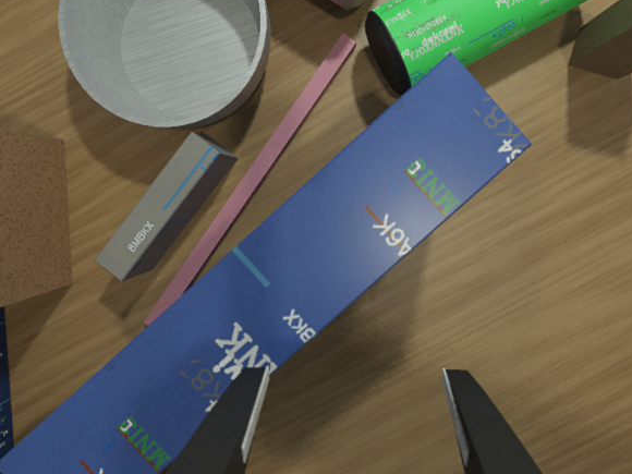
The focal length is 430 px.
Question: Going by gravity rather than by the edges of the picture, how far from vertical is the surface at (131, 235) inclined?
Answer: Approximately 90°

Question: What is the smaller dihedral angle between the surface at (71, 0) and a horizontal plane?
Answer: Approximately 88°

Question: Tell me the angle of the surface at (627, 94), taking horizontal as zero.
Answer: Approximately 0°

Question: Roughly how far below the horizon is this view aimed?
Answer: Approximately 82°

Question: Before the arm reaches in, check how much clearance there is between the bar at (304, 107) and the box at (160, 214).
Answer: Approximately 1.1 cm

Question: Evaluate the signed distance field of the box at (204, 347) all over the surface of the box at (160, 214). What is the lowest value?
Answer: Approximately 3.8 cm

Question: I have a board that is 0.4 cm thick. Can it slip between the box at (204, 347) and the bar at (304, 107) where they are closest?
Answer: Yes

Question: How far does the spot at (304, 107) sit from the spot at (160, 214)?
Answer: Approximately 10.8 cm

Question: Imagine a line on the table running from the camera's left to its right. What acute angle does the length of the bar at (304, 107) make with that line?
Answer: Approximately 55°

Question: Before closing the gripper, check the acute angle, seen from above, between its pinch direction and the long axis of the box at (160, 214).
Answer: Approximately 52°

